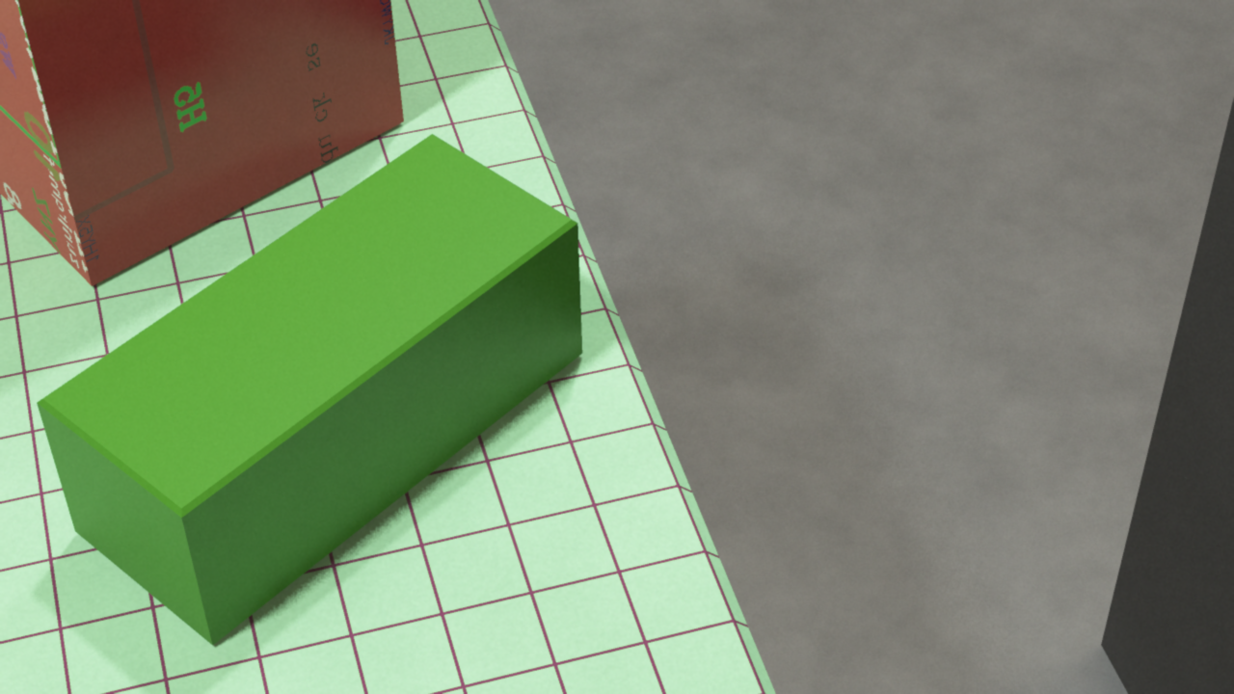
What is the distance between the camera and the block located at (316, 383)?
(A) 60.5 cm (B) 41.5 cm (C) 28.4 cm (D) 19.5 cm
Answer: C
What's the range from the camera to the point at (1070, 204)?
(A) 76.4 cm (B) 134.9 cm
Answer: B
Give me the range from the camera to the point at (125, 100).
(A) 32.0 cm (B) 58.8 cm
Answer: A
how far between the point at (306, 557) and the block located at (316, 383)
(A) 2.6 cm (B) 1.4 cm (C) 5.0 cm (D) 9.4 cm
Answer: A
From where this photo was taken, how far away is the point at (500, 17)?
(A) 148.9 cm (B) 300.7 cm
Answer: A
